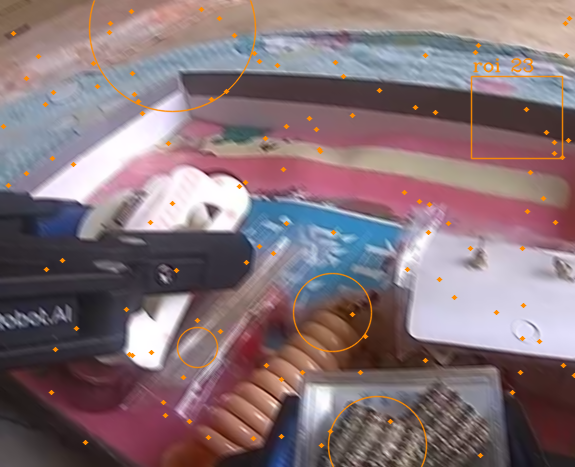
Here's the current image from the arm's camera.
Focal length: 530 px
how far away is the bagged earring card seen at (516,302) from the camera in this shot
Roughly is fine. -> Approximately 13cm
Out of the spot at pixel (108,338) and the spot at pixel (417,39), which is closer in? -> The spot at pixel (108,338)
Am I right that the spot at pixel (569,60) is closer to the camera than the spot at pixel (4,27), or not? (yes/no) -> Yes
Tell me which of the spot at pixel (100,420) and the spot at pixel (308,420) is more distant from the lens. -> The spot at pixel (100,420)
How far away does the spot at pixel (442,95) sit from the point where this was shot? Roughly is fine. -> Approximately 26cm
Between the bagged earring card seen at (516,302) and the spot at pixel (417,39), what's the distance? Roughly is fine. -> Approximately 36cm
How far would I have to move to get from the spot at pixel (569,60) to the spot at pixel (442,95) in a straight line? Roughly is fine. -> Approximately 18cm
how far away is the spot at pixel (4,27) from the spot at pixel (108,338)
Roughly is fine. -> Approximately 240cm
